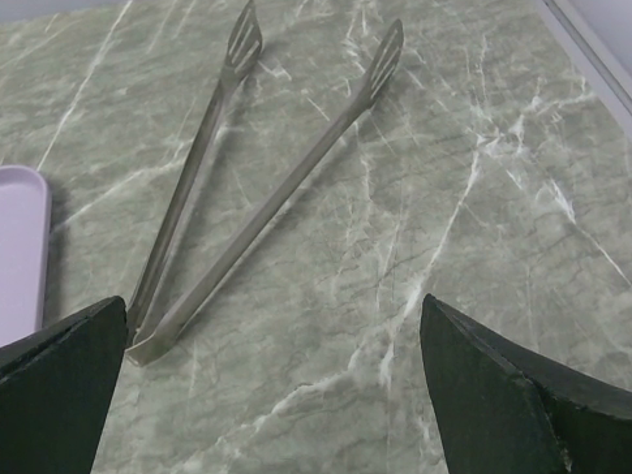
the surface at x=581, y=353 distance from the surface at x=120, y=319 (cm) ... 21
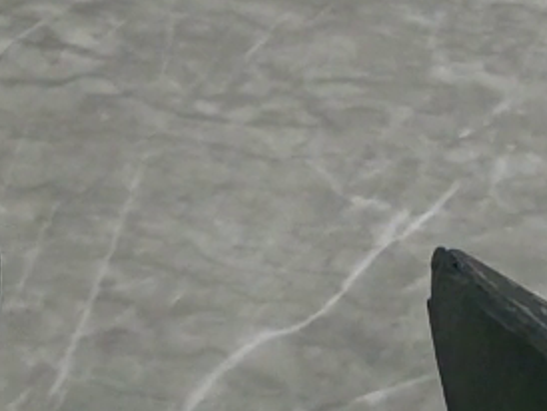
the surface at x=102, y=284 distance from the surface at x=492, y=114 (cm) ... 16
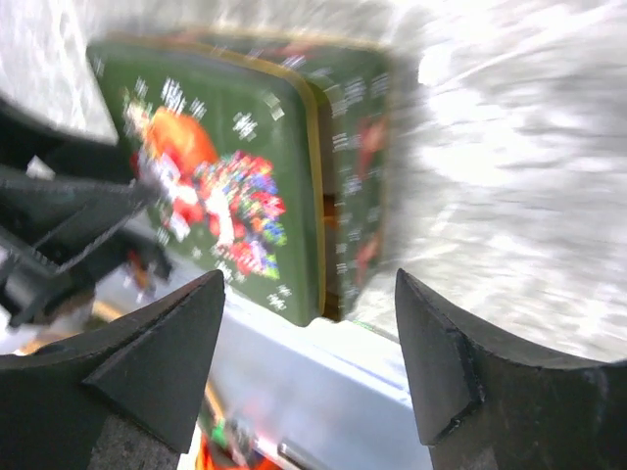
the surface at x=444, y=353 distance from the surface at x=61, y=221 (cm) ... 26
